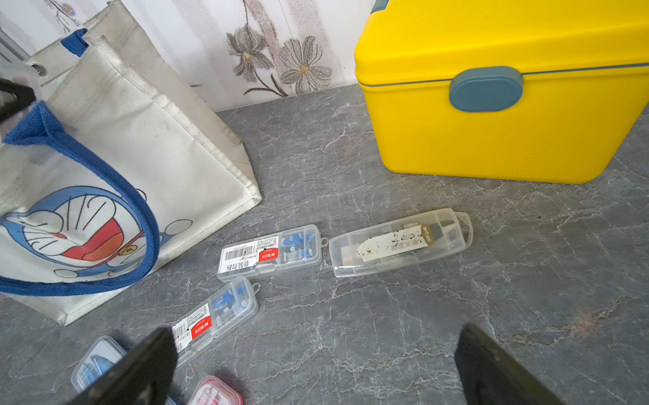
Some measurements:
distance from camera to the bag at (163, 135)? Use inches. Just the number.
11.1
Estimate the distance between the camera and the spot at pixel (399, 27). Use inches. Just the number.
9.4
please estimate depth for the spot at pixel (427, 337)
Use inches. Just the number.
9.8
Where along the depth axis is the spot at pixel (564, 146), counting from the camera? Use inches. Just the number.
9.6
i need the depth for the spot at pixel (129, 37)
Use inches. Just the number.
11.5
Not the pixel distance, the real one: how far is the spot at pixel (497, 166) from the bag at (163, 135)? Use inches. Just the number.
13.2
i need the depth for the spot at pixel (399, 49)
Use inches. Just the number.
8.8
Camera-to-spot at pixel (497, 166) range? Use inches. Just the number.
11.1
